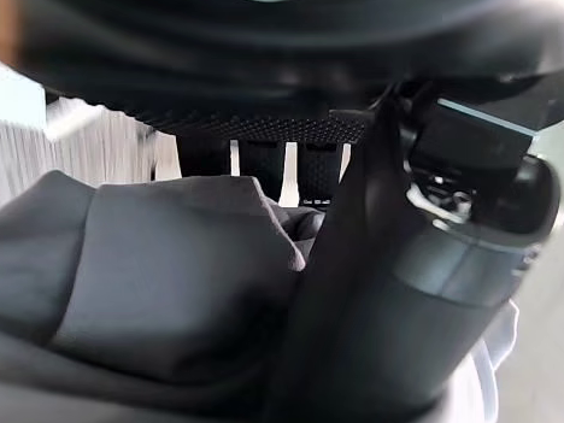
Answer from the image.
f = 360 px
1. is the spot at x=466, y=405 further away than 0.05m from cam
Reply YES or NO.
YES
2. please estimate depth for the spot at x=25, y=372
It's about 8.4cm away.
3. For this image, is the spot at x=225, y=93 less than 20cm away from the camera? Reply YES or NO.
YES
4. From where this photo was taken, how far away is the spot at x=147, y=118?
Its depth is about 8.3cm.
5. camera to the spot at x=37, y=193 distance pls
10.2cm or so.
